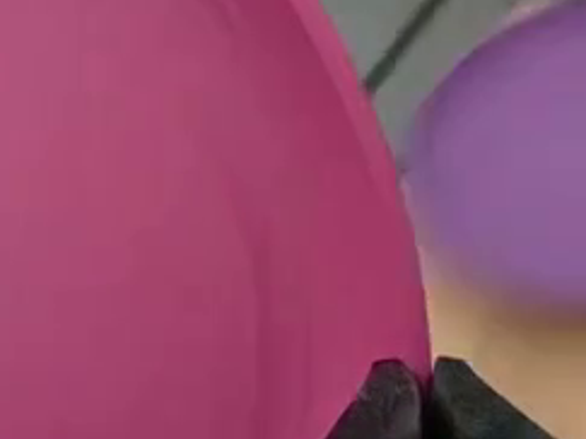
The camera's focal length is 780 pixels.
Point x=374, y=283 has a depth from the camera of 4 inches.
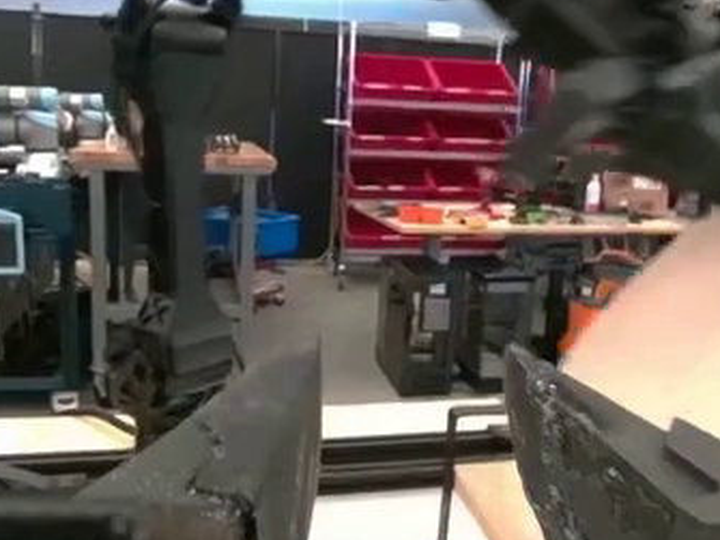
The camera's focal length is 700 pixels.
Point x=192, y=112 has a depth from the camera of 21 inches.
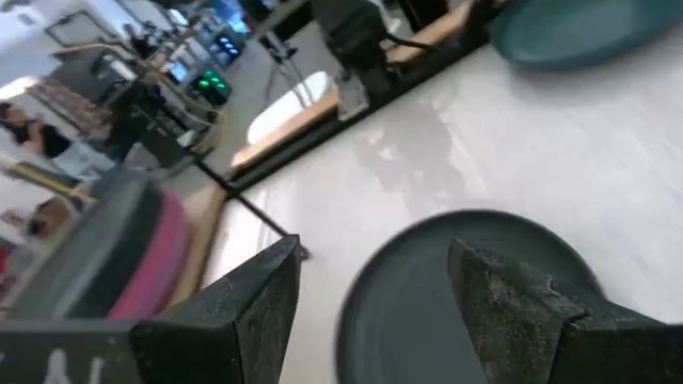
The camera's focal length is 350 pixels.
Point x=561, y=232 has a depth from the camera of 10 inches.
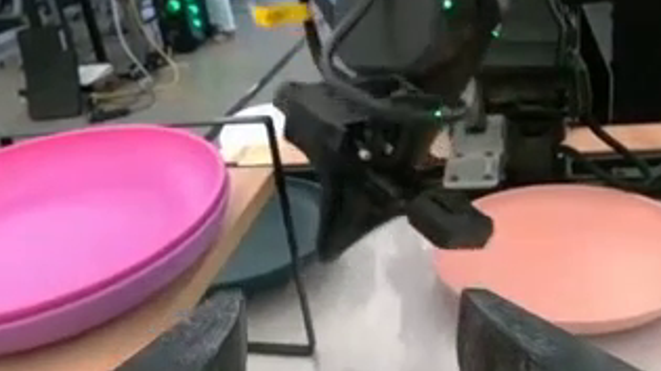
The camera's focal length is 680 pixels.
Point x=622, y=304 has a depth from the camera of 19 inches.
